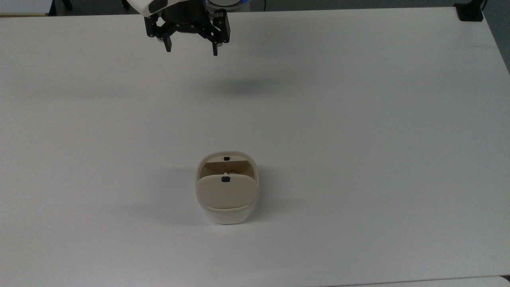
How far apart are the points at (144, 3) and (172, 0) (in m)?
0.045
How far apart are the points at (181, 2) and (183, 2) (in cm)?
0.2
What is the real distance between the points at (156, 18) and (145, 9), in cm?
12.3
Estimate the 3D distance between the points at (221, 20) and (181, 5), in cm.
8.2
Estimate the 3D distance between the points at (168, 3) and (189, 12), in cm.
4.9
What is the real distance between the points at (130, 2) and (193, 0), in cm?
9.7
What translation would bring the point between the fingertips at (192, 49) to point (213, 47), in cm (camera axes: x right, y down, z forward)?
4.5, 0.3, -2.8
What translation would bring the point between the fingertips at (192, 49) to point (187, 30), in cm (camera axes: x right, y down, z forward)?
0.2, -1.6, -6.7
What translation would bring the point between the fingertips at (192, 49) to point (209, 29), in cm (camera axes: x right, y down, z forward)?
4.2, -2.1, -5.9
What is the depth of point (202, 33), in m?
0.643
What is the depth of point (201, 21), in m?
0.623
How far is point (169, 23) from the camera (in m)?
0.633
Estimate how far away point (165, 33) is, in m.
0.648
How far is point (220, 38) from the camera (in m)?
0.668
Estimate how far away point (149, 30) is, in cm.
65.2
